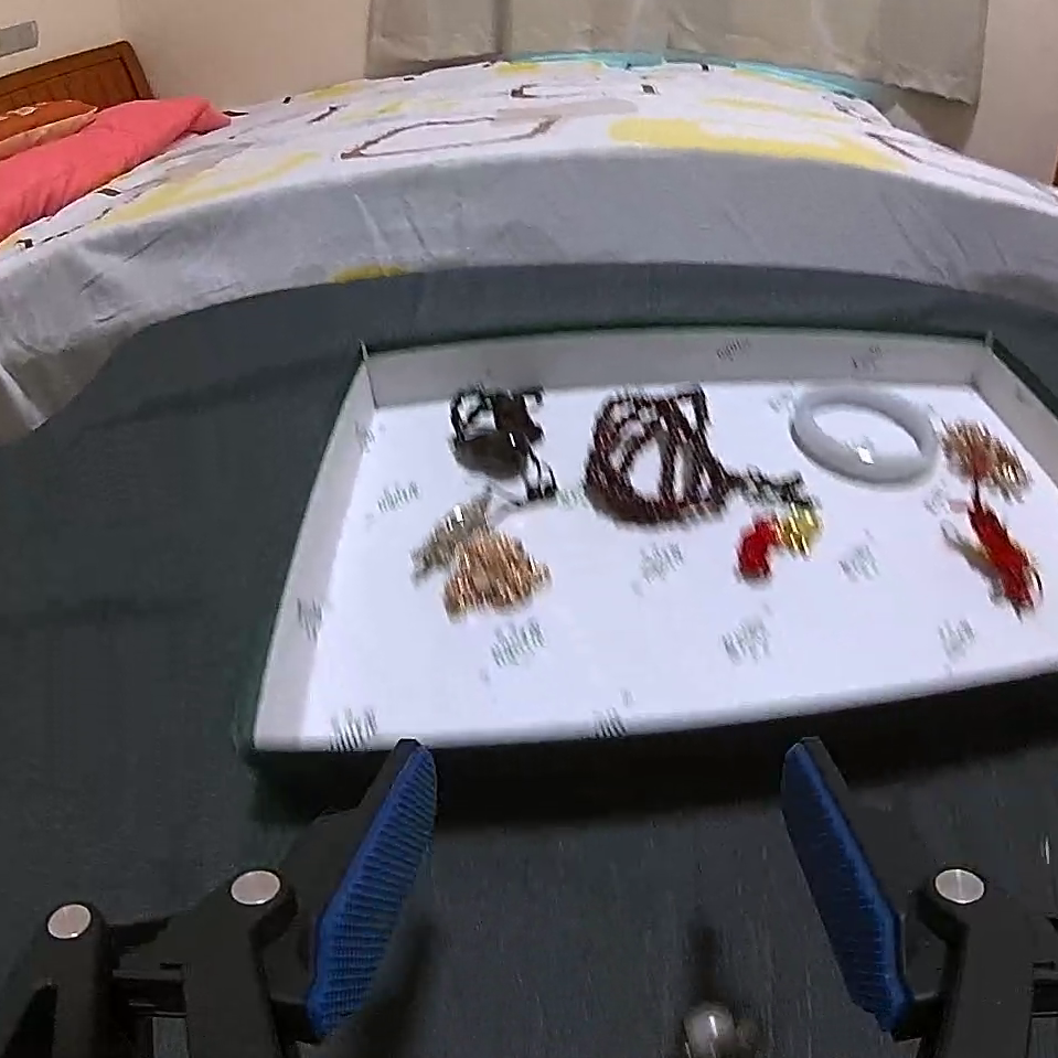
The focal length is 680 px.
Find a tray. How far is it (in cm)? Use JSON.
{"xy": [643, 634], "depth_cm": 21.3}
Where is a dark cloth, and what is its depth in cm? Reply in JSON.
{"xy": [128, 580], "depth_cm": 22.8}
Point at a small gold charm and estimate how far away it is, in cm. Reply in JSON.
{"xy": [490, 575], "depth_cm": 22.6}
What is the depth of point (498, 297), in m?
0.42
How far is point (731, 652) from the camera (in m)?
0.21
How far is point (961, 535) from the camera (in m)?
0.25
